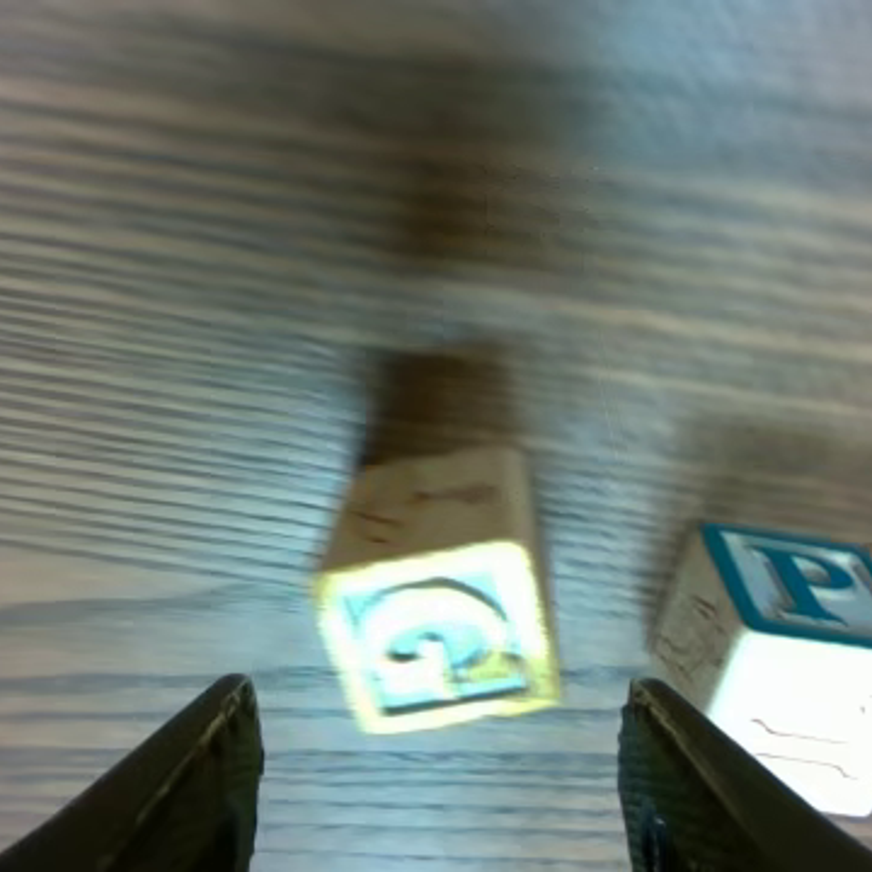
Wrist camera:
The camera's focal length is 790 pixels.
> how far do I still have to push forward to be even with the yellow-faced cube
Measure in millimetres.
14 mm
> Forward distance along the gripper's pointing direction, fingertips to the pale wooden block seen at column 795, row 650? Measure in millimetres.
12 mm
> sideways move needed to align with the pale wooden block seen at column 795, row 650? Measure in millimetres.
48 mm to the right
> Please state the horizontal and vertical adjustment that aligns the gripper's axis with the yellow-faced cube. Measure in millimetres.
1 mm to the left, 10 mm up
